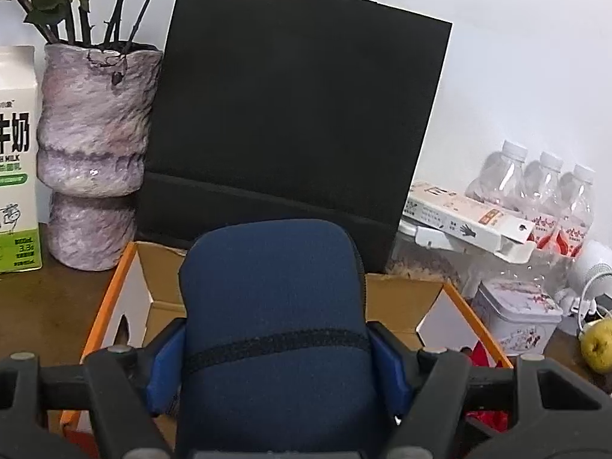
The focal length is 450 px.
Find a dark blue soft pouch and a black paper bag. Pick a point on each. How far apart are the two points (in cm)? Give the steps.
Dark blue soft pouch: at (275, 305), depth ≈ 13.4 cm
Black paper bag: at (293, 113), depth ≈ 40.0 cm
Offset in the image plane ≈ 12.2 cm
Depth offset = 40.0 - 13.4 = 26.6 cm
Distance = sqrt(offset in the image plane^2 + depth offset^2) = sqrt(12.2^2 + 26.6^2) = 29.3 cm
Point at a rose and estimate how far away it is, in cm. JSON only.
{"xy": [483, 353], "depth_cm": 36.7}
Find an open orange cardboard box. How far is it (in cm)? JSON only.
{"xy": [113, 299], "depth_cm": 31.8}
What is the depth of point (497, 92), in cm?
49.3
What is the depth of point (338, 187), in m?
0.421
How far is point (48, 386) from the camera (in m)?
0.088
